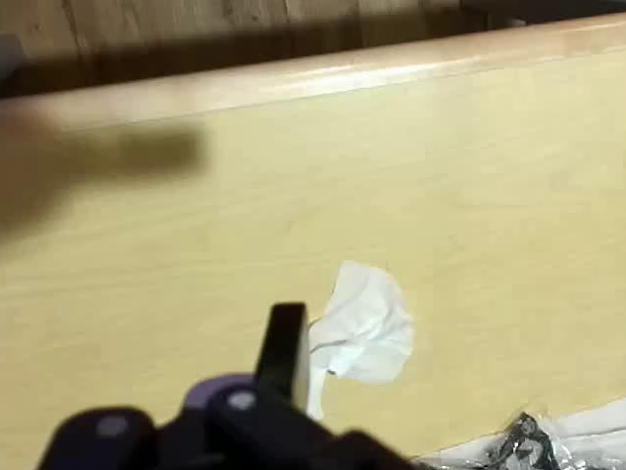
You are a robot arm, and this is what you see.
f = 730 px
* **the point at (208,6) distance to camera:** 1326 mm
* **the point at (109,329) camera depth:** 615 mm
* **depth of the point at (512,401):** 721 mm
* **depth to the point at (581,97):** 612 mm
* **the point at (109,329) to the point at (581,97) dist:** 444 mm
